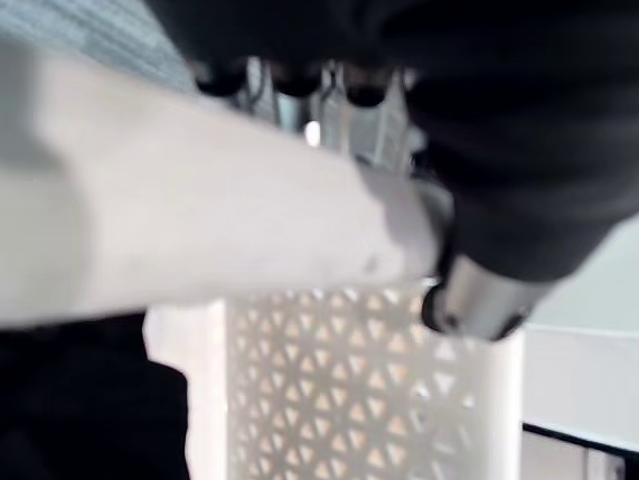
camera to the surface at (x=431, y=209) distance pls
=> 7.9 centimetres
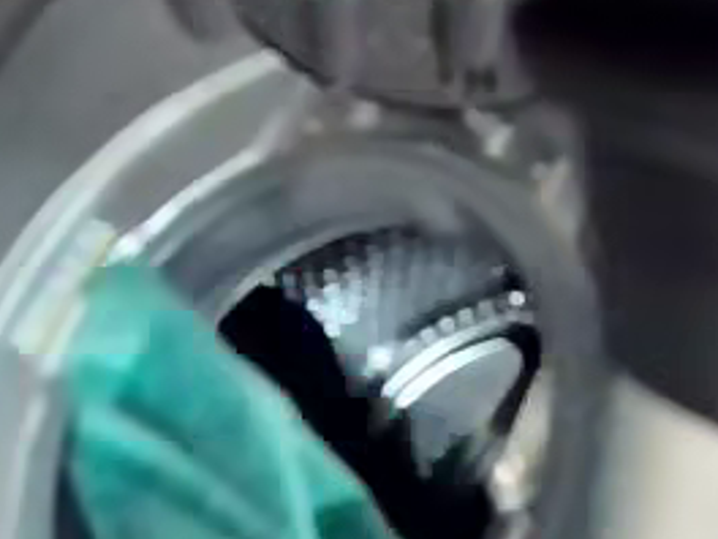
camera to the surface at (x=436, y=126) distance pls
=> 44.0 centimetres
